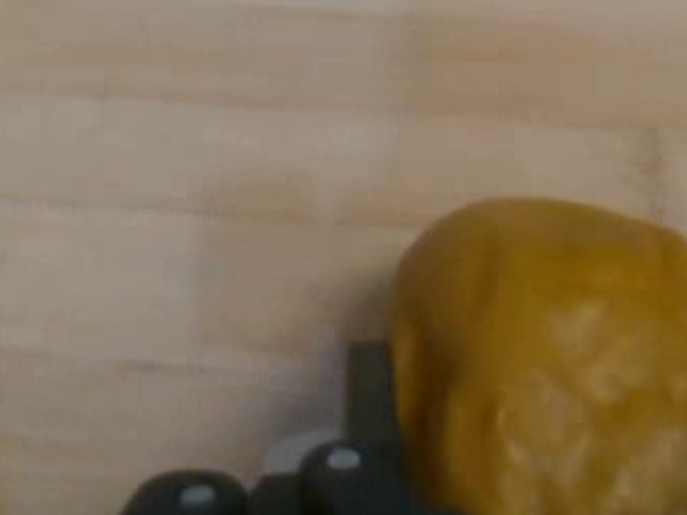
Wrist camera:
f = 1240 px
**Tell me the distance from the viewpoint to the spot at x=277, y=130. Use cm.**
26.9

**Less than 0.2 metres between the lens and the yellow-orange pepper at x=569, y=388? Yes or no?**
Yes

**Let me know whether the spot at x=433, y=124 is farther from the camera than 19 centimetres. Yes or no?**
Yes

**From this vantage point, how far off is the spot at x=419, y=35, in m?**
0.275

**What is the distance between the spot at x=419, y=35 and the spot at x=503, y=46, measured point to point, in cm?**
1.9

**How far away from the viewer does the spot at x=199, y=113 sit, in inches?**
10.7

